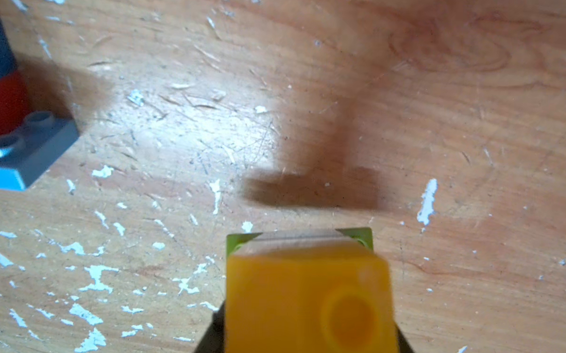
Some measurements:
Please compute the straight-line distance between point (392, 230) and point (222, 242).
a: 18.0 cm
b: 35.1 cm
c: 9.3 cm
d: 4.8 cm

c

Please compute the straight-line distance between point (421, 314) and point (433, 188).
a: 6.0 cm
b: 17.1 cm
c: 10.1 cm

c

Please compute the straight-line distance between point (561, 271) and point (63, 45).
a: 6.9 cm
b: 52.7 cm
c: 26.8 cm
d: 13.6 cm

c

